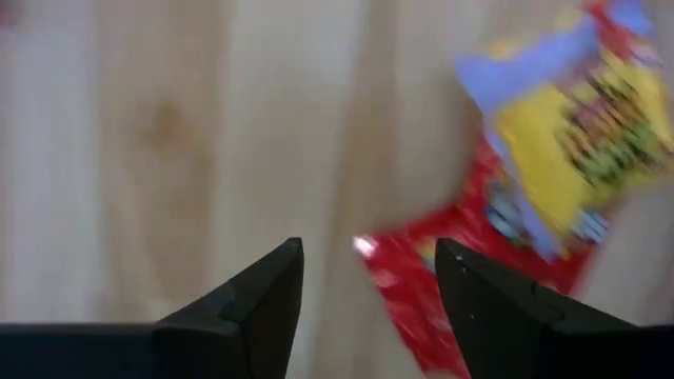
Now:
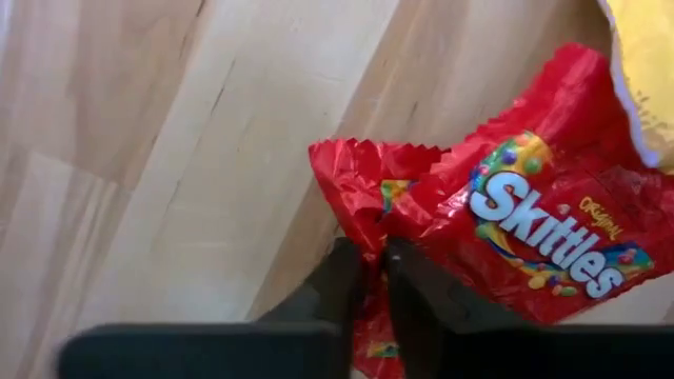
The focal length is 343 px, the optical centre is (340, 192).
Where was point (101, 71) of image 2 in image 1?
[167, 250]
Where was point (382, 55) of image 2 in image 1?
[335, 176]
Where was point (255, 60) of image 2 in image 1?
[254, 211]
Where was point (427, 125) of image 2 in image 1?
[383, 207]
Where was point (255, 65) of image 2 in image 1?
[255, 214]
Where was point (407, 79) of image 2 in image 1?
[357, 184]
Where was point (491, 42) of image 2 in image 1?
[409, 137]
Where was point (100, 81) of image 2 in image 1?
[169, 256]
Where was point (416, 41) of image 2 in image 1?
[355, 158]
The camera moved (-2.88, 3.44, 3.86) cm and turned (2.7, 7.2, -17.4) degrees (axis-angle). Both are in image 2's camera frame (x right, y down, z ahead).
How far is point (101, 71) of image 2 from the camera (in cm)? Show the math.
In image 1: (167, 250)
Lens distortion: small
Without the rotation = (167, 250) rotated by (-2.7, -7.2, 17.4) degrees = (95, 206)
Shift in y = 206 - 71 = 135 px
Pixels from centre = 206 - 192 = 14 px
Depth = (focal length * move down - pixels from centre * move ahead) / shift = (343 * 3.44 - 14 * 3.86) / 135 = (1179.92 - 54.04) / 135 = 1125.88 / 135 = 8.3 cm
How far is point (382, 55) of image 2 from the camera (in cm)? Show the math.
In image 1: (335, 176)
Lens distortion: small
Without the rotation = (335, 176) rotated by (-2.7, -7.2, 17.4) degrees = (295, 185)
Shift in y = 185 - 55 = 130 px
Pixels from centre = 185 - 192 = -7 px
Depth = (focal length * move down - pixels from centre * move ahead) / shift = (343 * 3.44 - (-7) * 3.86) / 130 = (1179.92 - (-27.02)) / 130 = 1206.94 / 130 = 9.3 cm
